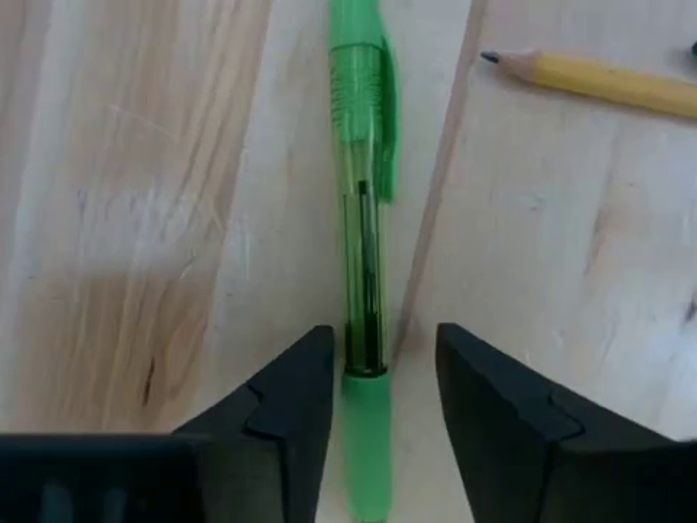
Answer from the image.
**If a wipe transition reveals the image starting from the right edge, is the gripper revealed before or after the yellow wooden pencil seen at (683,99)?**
after

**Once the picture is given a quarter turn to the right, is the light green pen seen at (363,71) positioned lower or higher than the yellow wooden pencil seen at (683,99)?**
higher

